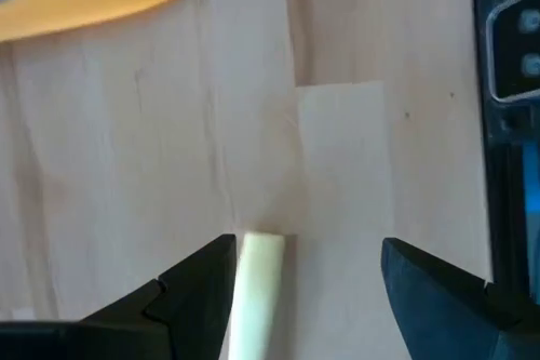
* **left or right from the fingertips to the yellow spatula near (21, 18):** left
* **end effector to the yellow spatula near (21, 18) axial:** 6.4 cm
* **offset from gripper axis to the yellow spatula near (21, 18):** 11.7 cm left, 7.6 cm up
